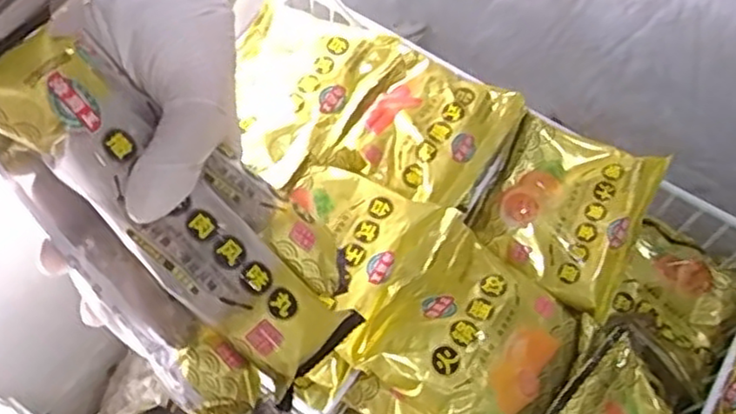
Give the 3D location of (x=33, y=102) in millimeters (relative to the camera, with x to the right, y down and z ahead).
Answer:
(-128, -40, 265)

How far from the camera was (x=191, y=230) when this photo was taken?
0.281 metres

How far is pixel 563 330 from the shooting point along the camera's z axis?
0.445 m

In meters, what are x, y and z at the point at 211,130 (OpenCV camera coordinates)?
(-0.067, -0.033, 0.297)

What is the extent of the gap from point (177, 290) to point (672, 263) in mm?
341

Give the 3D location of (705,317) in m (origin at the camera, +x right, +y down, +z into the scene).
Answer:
(0.233, 0.076, 0.478)

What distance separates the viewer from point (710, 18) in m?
0.588

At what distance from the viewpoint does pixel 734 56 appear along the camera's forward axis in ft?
1.970

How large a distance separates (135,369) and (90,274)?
299 mm

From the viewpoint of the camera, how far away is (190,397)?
0.293 m

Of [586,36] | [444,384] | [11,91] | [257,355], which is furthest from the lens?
[586,36]

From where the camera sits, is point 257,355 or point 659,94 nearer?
point 257,355

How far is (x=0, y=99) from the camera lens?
10.31 inches

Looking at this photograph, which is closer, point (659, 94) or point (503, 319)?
point (503, 319)

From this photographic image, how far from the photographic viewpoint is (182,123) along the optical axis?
280mm

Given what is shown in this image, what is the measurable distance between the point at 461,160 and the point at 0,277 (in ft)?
0.988

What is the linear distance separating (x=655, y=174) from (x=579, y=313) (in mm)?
110

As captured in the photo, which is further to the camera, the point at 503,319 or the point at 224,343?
the point at 503,319

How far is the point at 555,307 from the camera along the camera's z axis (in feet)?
1.465

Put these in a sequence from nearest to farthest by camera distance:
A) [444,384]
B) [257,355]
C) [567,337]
[257,355]
[444,384]
[567,337]

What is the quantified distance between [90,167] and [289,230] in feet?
0.290

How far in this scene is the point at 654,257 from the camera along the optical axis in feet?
1.564

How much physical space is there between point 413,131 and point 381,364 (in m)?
0.166
